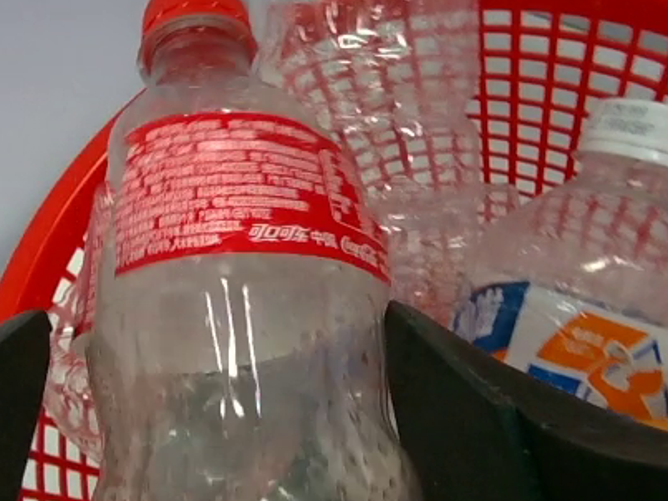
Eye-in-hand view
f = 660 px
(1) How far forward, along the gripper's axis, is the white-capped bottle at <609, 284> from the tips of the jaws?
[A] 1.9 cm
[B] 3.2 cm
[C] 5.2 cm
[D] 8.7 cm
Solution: A
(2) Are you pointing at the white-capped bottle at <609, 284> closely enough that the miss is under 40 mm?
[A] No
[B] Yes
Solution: A
